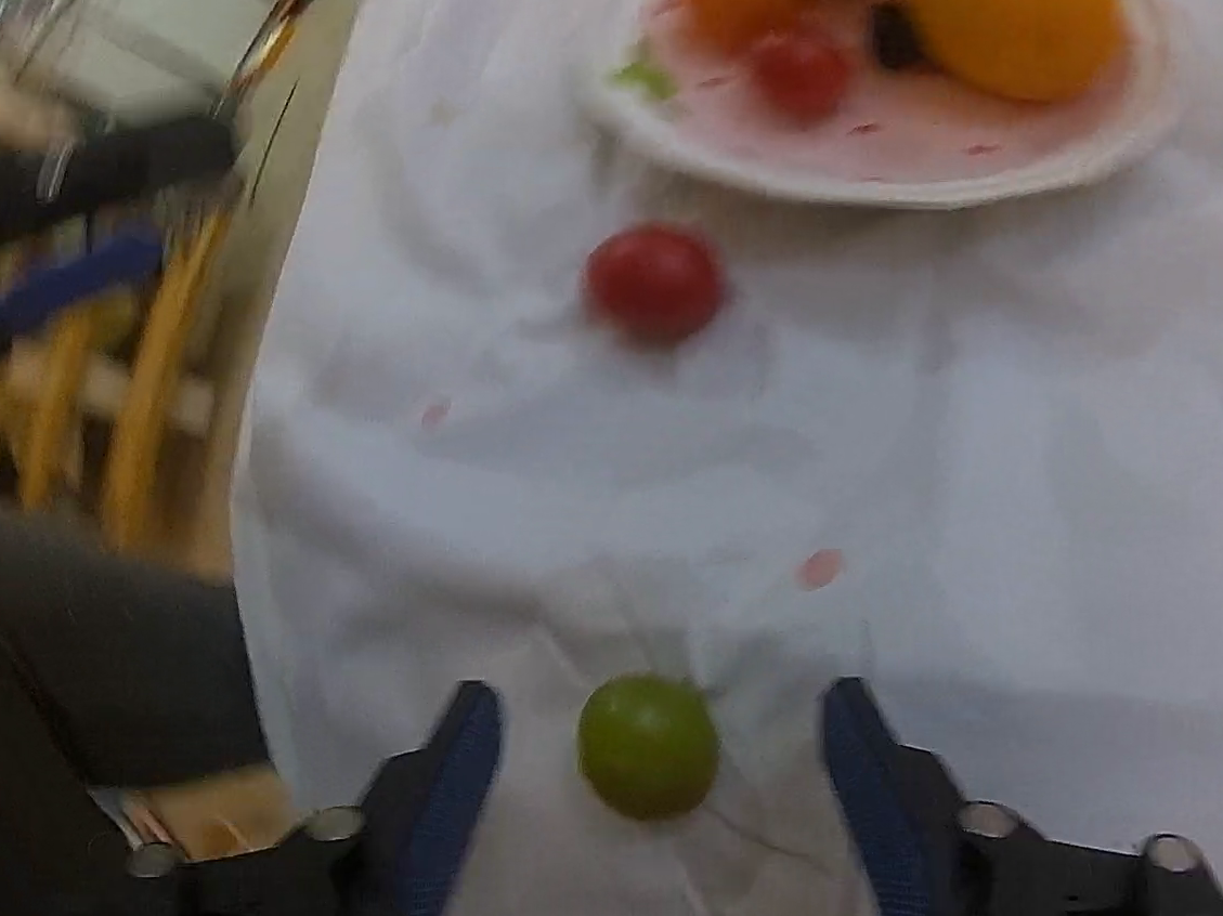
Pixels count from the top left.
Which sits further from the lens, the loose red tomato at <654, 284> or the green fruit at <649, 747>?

the loose red tomato

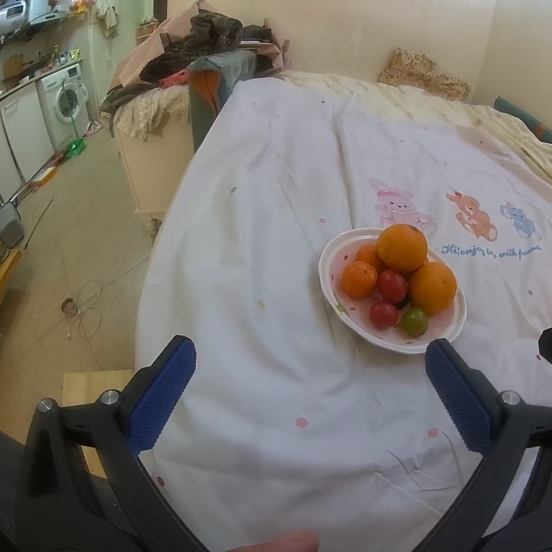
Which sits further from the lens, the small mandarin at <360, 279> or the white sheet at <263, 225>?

the white sheet

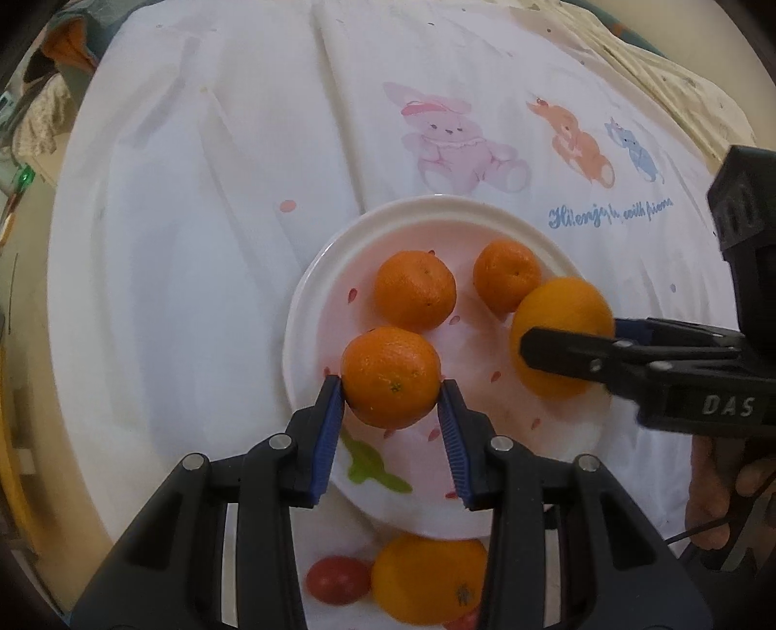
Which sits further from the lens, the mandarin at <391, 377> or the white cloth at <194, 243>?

the white cloth

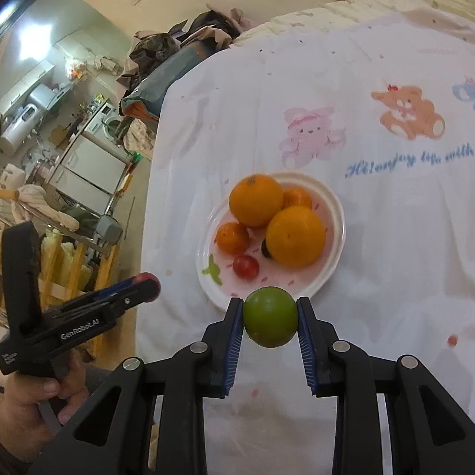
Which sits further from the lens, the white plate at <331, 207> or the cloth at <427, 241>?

the white plate

